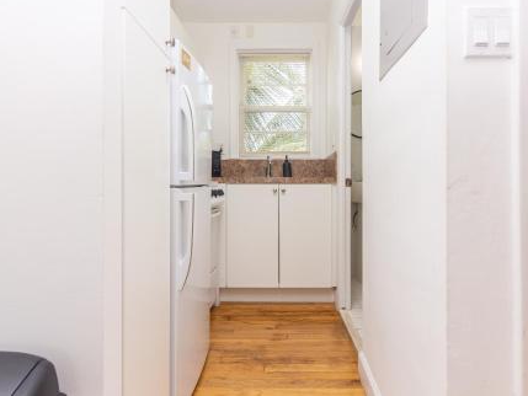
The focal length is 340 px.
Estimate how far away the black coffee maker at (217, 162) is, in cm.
305.1
